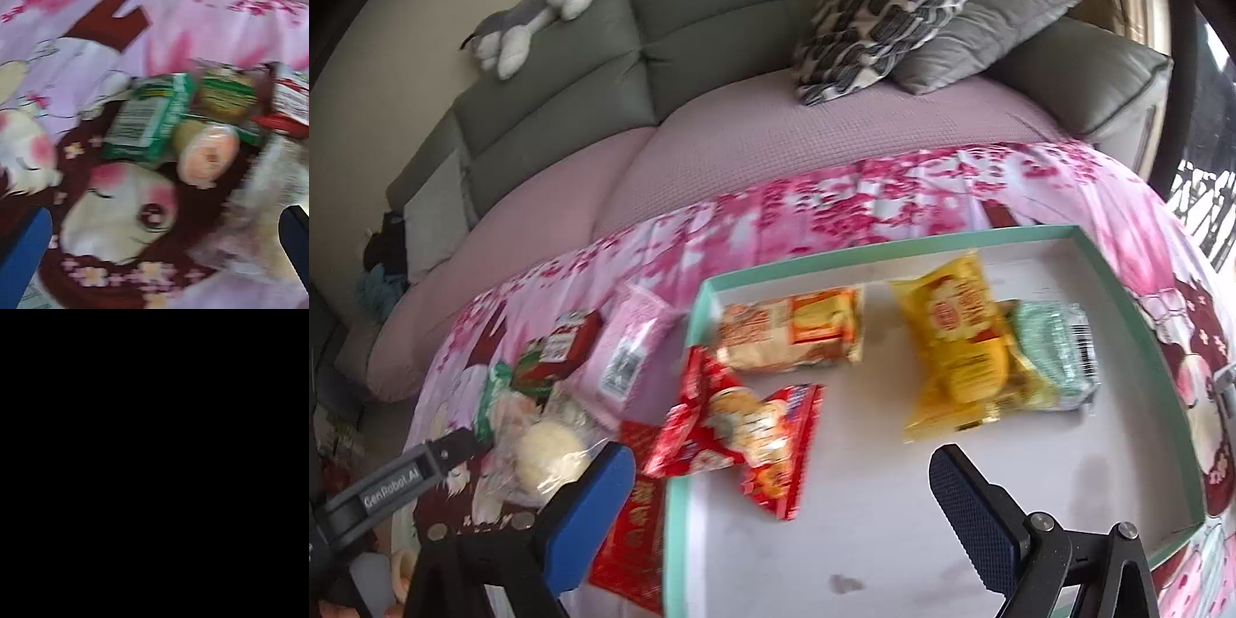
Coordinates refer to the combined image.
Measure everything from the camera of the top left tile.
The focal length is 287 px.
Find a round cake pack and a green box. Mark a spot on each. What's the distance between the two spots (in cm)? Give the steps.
Round cake pack: pixel (207, 153), depth: about 19.3 cm
Green box: pixel (146, 116), depth: about 19.8 cm
Offset across the image: about 4.9 cm
Depth offset = 19.8 - 19.3 = 0.5 cm
Distance = sqrt(offset across the image^2 + depth offset^2) = sqrt(4.9^2 + 0.5^2) = 4.9 cm
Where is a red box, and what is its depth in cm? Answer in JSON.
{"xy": [293, 97], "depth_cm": 20.6}
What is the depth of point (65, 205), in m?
0.204
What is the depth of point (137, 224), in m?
0.194
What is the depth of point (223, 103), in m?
0.216
